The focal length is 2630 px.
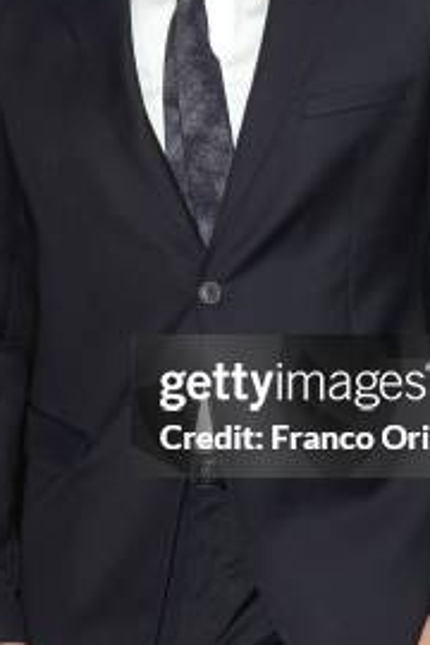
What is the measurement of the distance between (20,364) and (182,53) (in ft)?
1.35

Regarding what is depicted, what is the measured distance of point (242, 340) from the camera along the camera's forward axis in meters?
2.89

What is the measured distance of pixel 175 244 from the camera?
2891 millimetres

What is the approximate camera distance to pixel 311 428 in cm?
296

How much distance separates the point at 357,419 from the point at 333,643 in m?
0.25

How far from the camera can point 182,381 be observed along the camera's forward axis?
2.91m

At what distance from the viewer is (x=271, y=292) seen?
2876 mm

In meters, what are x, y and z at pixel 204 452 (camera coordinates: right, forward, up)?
(-0.01, 2.92, -0.14)

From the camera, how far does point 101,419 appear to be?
2.98 m

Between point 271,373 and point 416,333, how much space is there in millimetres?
167

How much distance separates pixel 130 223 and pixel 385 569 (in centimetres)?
47

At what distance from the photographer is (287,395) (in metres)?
2.90

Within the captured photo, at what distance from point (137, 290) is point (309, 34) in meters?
0.34

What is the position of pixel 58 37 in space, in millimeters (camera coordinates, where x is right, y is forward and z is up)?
(-179, 2998, 326)

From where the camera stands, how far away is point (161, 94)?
2.93 metres

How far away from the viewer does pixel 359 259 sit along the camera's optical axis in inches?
113

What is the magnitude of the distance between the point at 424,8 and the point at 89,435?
0.61m

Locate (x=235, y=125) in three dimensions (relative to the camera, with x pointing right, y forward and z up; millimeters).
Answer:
(22, 2916, 218)
